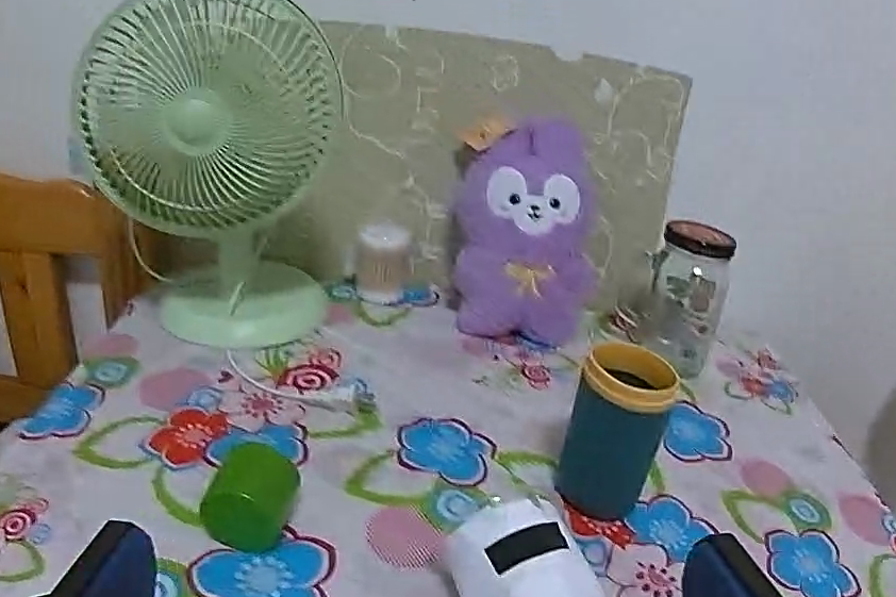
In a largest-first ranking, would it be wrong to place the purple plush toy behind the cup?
Yes
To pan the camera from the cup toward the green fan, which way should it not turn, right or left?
Right
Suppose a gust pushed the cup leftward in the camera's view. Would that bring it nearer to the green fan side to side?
Yes
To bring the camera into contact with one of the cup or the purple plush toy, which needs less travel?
The cup
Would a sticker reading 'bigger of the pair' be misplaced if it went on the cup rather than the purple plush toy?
Yes
